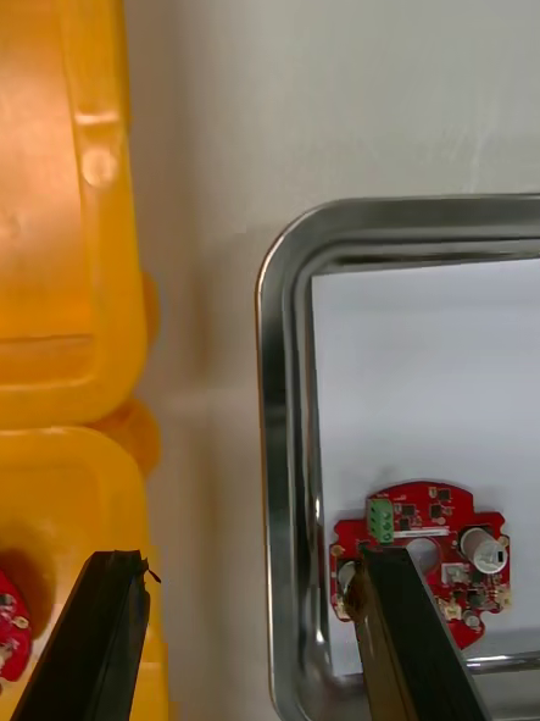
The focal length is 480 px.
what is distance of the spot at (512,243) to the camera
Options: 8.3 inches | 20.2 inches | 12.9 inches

8.3 inches

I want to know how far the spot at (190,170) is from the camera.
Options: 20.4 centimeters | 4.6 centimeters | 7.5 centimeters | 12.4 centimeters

20.4 centimeters

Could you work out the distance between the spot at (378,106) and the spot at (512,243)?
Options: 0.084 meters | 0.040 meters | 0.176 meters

0.084 meters

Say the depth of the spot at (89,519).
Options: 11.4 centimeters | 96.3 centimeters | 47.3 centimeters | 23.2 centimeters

23.2 centimeters

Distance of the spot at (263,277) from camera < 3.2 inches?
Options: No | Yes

No

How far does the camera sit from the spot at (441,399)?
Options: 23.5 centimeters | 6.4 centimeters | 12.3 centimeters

23.5 centimeters

